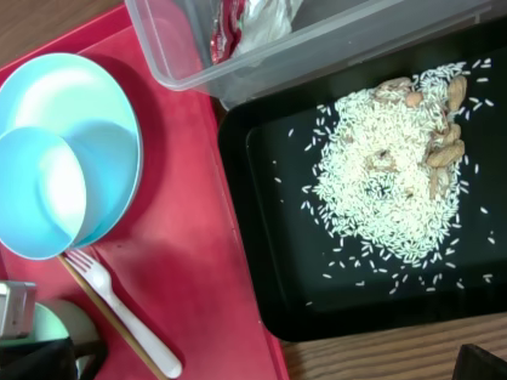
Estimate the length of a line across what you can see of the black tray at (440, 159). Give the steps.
True size ~ 19.2 cm
Edges: (424, 44), (463, 315)
Size in the image = sqrt((463 - 424)**2 + (315 - 44)**2) = 274 px
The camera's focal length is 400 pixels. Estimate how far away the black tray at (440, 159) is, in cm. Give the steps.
Depth = focal length * true size / size in the image = 400 * 19.2 / 274 = 28.0 cm
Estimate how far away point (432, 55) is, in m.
0.276
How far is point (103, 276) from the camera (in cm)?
38.3
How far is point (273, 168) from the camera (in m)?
0.333
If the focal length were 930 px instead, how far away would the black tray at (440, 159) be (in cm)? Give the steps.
Depth = focal length * true size / size in the image = 930 * 19.2 / 274 = 65.2 cm
